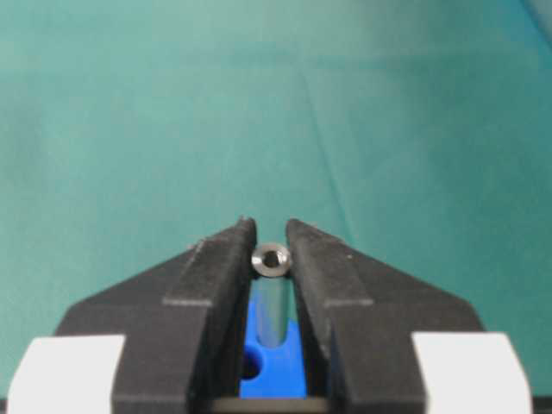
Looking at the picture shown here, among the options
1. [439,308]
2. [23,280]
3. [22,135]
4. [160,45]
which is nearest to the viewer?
[439,308]

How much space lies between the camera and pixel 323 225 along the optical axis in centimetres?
29.7

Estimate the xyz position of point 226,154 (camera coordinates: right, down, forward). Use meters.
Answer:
(-0.026, -0.034, 0.313)

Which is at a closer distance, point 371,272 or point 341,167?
point 371,272

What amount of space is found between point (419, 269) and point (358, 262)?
193mm

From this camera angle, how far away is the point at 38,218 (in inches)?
11.02

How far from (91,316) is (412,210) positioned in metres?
0.250

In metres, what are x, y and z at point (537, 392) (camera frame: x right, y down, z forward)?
(0.125, 0.083, 0.263)

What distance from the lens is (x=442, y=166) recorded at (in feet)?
1.072

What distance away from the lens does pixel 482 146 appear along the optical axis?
0.338 m

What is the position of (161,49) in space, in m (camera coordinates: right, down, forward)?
(-0.069, -0.103, 0.350)

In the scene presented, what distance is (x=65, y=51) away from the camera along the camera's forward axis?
0.340m

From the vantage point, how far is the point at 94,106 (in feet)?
1.051

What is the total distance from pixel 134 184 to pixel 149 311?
223 mm

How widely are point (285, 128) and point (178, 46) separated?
0.296 ft

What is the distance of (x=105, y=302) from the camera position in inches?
3.36

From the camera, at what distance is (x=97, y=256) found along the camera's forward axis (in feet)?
0.896

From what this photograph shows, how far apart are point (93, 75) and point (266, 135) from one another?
0.110m

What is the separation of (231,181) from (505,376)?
0.801ft

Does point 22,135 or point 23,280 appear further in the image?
point 22,135

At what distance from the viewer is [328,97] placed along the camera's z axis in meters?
0.345

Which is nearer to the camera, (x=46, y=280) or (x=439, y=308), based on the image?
(x=439, y=308)

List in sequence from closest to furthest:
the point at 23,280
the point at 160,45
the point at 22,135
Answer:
the point at 23,280
the point at 22,135
the point at 160,45
